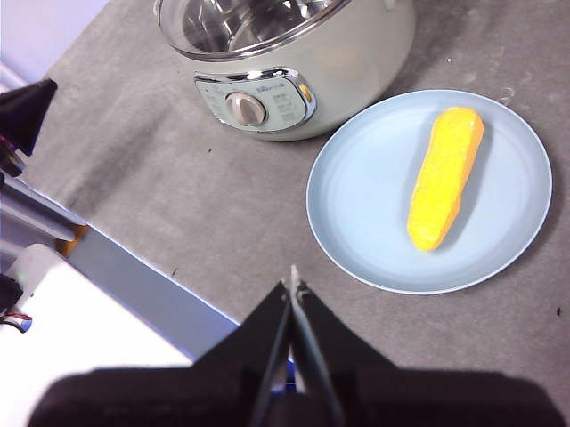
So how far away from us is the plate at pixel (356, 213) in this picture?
14.7 in
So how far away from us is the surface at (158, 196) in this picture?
19.3 in
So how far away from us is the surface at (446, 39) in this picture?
17.2 in
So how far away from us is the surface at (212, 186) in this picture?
18.3 in
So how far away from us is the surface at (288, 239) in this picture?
15.6 in
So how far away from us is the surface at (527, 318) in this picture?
11.4 in
